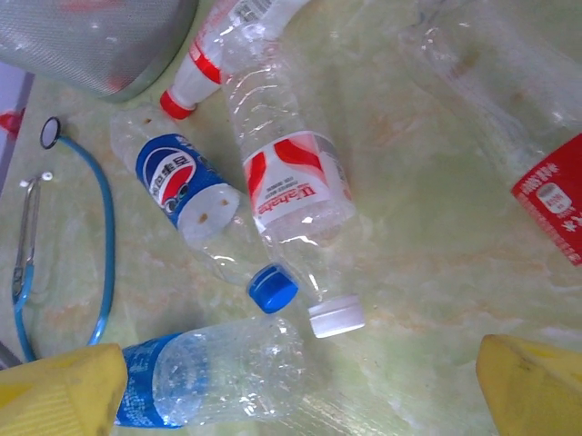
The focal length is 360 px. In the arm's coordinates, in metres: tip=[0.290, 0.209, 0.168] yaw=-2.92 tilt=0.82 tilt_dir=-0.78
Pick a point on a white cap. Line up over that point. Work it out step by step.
White cap: pixel (334, 317)
Going straight down, the gripper lands at: (422, 322)
Offset right in the picture: about -0.039 m
Offset up in the picture: about 0.005 m
Picture right, in the arm's axes = (cos(yaw), sin(yaw)) = (cos(-2.92), sin(-2.92)) = (-0.976, -0.220)
Picture up, in the arm's axes = (-sin(yaw), cos(yaw)) = (0.220, -0.976)
Move = offset right * picture right + offset up * picture up = -0.039 * (-0.976, -0.220) + 0.005 * (0.220, -0.976) = (0.039, 0.004) m
New position = tip + move = (0.290, 0.209) + (0.039, 0.004) = (0.329, 0.213) m
Length of the move = sqrt(0.039^2 + 0.004^2) = 0.039 m
Lined up before the move (within 0.02 m)? 0.039 >= 0.02, so no
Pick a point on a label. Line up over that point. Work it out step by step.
Label: pixel (548, 191)
Going straight down, the gripper lands at: (422, 322)
Offset right in the picture: about 0.070 m
Offset up in the picture: about 0.058 m
Picture right, in the arm's axes = (cos(yaw), sin(yaw)) = (cos(-2.92), sin(-2.92)) = (-0.976, -0.220)
Picture up, in the arm's axes = (-sin(yaw), cos(yaw)) = (0.220, -0.976)
Move = offset right * picture right + offset up * picture up = 0.070 * (-0.976, -0.220) + 0.058 * (0.220, -0.976) = (-0.056, -0.072) m
New position = tip + move = (0.290, 0.209) + (-0.056, -0.072) = (0.234, 0.137) m
Length of the move = sqrt((-0.056)^2 + (-0.072)^2) = 0.091 m
Lined up before the move (within 0.02 m)? 0.091 >= 0.02, so no
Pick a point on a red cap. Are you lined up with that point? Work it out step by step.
Red cap: pixel (178, 113)
Going straight down, the gripper lands at: (422, 322)
Offset right in the picture: about -0.204 m
Offset up in the picture: about 0.196 m
Picture right, in the arm's axes = (cos(yaw), sin(yaw)) = (cos(-2.92), sin(-2.92)) = (-0.976, -0.220)
Picture up, in the arm's axes = (-sin(yaw), cos(yaw)) = (0.220, -0.976)
Move = offset right * picture right + offset up * picture up = -0.204 * (-0.976, -0.220) + 0.196 * (0.220, -0.976) = (0.242, -0.146) m
New position = tip + move = (0.290, 0.209) + (0.242, -0.146) = (0.532, 0.063) m
Length of the move = sqrt(0.242^2 + (-0.146)^2) = 0.283 m
Lined up (within 0.02 m)? 0.283 >= 0.02, so no
